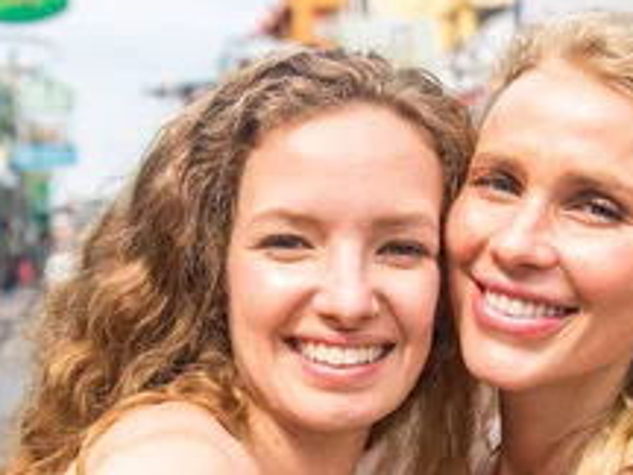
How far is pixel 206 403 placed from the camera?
61.5 inches

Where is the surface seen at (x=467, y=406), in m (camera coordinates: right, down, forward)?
(0.27, 0.30, 2.07)

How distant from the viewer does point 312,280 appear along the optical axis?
5.22 feet

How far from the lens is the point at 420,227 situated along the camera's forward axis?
167 cm

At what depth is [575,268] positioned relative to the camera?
1.60 meters

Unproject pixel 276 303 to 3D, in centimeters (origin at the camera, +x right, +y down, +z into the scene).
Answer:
(-5, 9, 159)

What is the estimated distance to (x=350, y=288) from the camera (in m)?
1.57

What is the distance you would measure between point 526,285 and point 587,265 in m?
0.09

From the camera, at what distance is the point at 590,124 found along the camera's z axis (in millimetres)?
1614

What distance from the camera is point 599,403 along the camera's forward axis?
1.72 meters

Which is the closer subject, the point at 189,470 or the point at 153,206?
the point at 189,470

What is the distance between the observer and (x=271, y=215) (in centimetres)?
162

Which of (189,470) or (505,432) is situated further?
(505,432)

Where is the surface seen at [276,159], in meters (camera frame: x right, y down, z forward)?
(-0.05, -0.11, 1.65)

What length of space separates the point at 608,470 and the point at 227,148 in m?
0.71

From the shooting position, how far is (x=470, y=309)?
1.72m

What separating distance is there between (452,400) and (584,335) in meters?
0.48

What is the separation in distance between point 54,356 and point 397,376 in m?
0.60

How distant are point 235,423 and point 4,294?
167 ft

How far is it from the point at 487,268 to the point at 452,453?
0.52 meters
